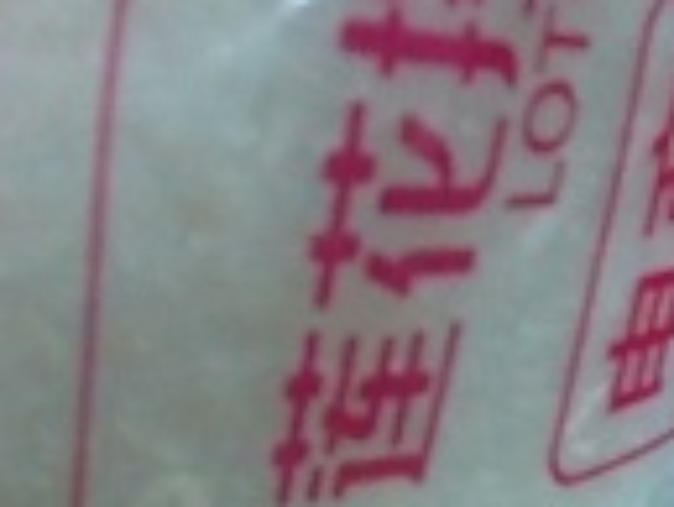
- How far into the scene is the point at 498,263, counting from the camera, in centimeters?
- approx. 6.0cm
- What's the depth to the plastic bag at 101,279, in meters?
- approx. 0.054m
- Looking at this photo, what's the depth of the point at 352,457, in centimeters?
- approx. 6.1cm
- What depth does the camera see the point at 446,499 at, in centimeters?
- approx. 6.4cm
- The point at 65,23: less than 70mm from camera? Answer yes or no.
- yes
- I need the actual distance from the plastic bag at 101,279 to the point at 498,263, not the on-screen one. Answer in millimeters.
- approx. 20mm
